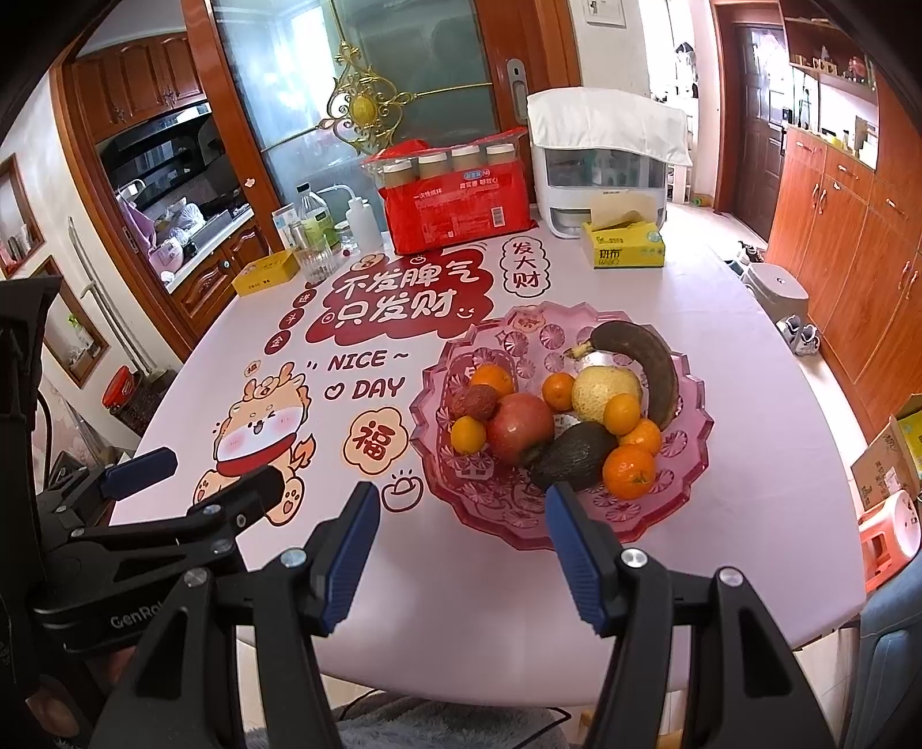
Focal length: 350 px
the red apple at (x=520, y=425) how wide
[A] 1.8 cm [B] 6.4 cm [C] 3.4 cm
B
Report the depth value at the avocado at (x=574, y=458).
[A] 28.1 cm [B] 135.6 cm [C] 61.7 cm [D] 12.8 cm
A
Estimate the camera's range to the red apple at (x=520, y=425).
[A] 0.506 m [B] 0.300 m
B
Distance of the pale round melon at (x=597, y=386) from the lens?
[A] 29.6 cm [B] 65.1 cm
A
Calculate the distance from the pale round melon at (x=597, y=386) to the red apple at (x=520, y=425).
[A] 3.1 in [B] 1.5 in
A
